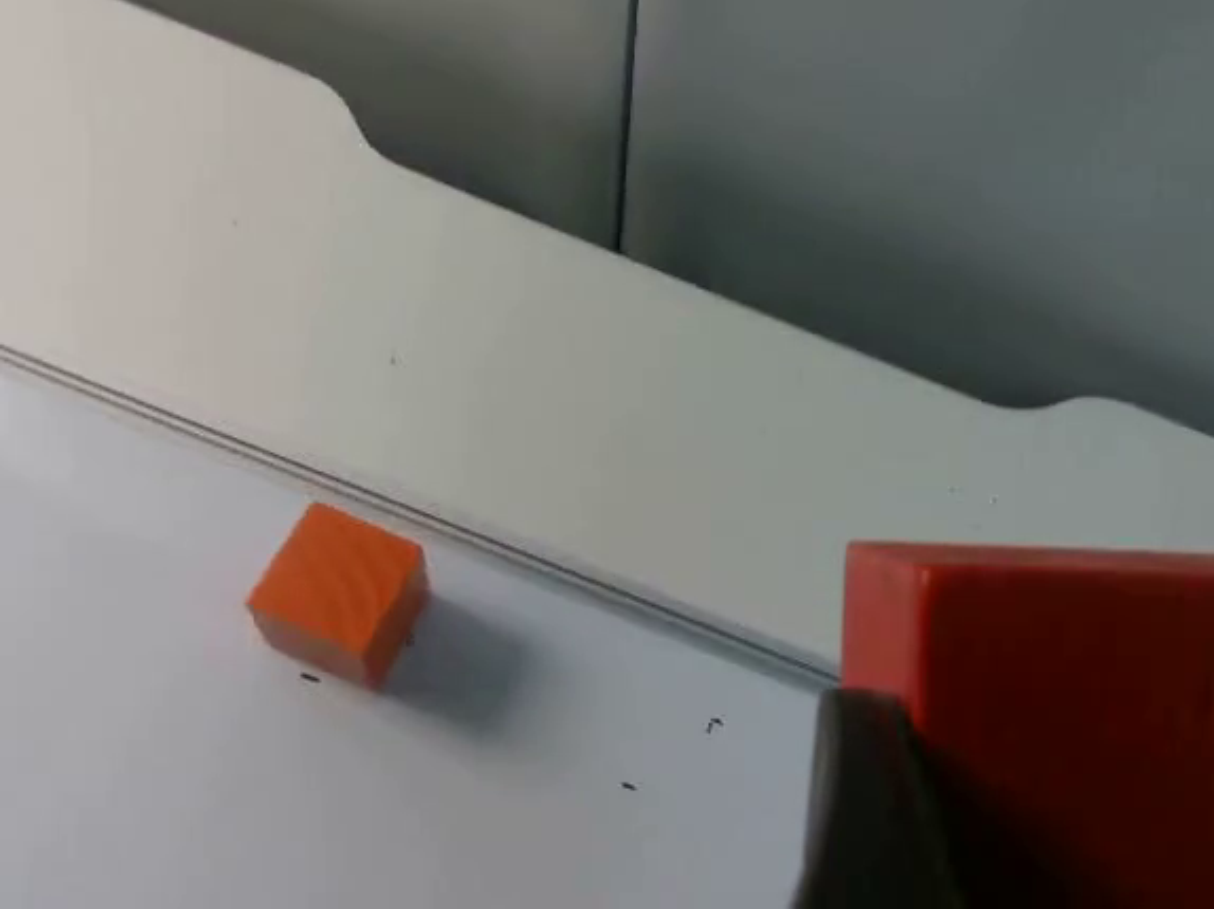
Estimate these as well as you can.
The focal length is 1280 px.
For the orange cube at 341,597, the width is 6.2 cm.
